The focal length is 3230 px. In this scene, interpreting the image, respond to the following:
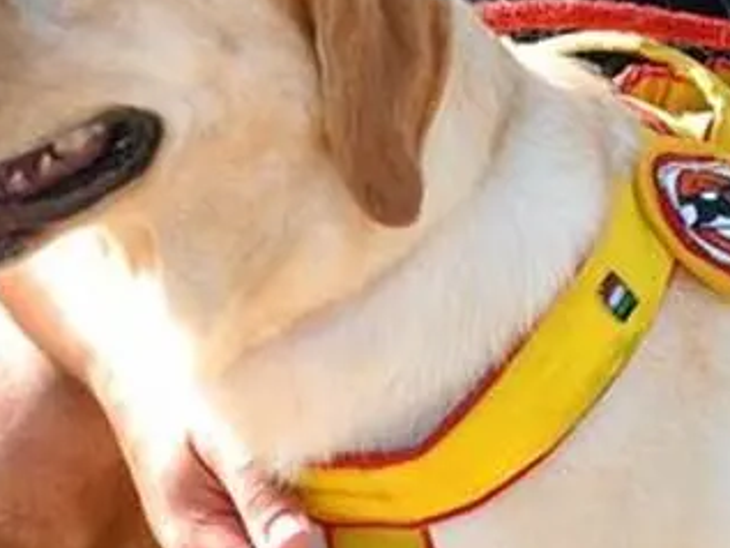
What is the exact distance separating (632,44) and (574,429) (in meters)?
0.52

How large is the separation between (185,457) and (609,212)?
484 millimetres

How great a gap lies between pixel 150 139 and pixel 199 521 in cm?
52

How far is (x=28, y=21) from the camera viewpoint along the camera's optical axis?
248 cm

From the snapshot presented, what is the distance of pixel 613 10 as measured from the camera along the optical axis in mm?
3039

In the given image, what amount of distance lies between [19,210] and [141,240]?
0.17 metres

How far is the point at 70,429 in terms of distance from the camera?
3362 millimetres

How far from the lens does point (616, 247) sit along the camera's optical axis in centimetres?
269

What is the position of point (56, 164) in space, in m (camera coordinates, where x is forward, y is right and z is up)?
(2.54, -0.24, 0.09)

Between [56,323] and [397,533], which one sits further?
[56,323]

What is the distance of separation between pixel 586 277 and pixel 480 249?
9cm

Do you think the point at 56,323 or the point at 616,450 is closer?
the point at 616,450

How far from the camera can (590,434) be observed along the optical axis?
8.70 feet

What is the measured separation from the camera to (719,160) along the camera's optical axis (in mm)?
2822

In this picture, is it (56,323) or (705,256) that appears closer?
(705,256)

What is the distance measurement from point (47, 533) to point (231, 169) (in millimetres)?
993

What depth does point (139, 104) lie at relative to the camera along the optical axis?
98.8 inches

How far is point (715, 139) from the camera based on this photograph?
9.44ft

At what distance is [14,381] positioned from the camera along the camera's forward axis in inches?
135

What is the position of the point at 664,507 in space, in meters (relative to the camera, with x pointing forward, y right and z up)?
(2.67, 0.25, -0.19)

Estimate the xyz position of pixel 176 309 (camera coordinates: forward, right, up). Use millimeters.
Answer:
(2680, -156, -30)
